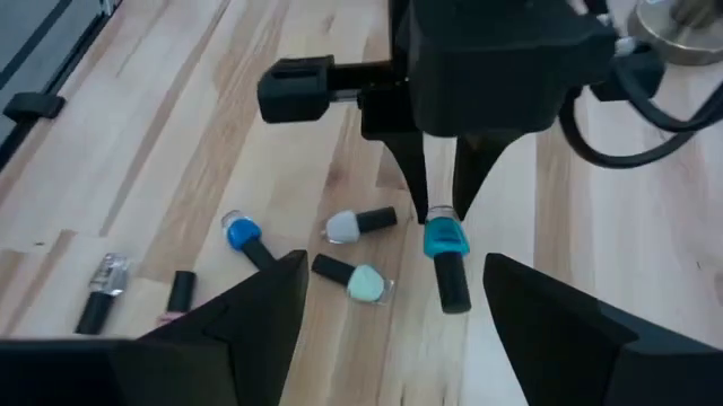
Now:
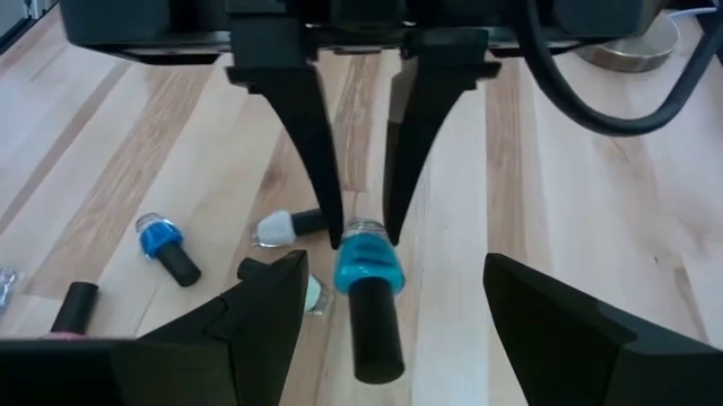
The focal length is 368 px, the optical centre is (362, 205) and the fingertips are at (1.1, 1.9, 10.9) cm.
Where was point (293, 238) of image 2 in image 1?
[357, 235]
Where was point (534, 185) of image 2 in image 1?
[582, 187]
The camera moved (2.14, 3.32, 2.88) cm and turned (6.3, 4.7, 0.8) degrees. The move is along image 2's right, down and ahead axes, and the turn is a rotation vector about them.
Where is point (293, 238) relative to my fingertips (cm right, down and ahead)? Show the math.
In image 1: (357, 235)
Lens distortion: small
Without the rotation = (357, 235) rotated by (-6.3, -4.7, -0.8) degrees = (327, 277)
Shift in y = 277 - 238 = 39 px
Pixels from centre = 277 - 205 = 72 px
Depth = (focal length · move down - pixels from centre · move ahead) / shift = (368 · 3.32 - 72 · 2.88) / 39 = (1221.76 - 207.36) / 39 = 1014.4 / 39 = 26.0 cm
Right of the camera = (x - centre x) · depth / focal length = (293 - 362) · 26.0 / 368 = -4.9 cm
Down from the camera = (y - centre y) · depth / focal length = (238 - 205) · 26.0 / 368 = 2.3 cm
From the fingertips = (right, down, depth) - fingertips = (-4.9, 2.3, 26.0) - (1.1, 1.9, 10.9) = (-6.0, 0.4, 15.1) cm
Between the fingers? no
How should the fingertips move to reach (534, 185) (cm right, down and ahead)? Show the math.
In image 1: (582, 187)
Lens distortion: small
Without the rotation = (582, 187) rotated by (-6.3, -4.7, -0.8) degrees = (543, 225)
Shift in y = 225 - 185 = 40 px
Pixels from centre = 225 - 205 = 20 px
Depth = (focal length · move down - pixels from centre · move ahead) / shift = (368 · 3.32 - 20 · 2.88) / 40 = (1221.76 - 57.6) / 40 = 1164.16 / 40 = 29.1 cm
Right of the camera = (x - centre x) · depth / focal length = (534 - 362) · 29.1 / 368 = 13.6 cm
Down from the camera = (y - centre y) · depth / focal length = (185 - 205) · 29.1 / 368 = -1.6 cm
From the fingertips = (right, down, depth) - fingertips = (13.6, -1.6, 29.1) - (1.1, 1.9, 10.9) = (12.5, -3.5, 18.2) cm
Between the fingers? no
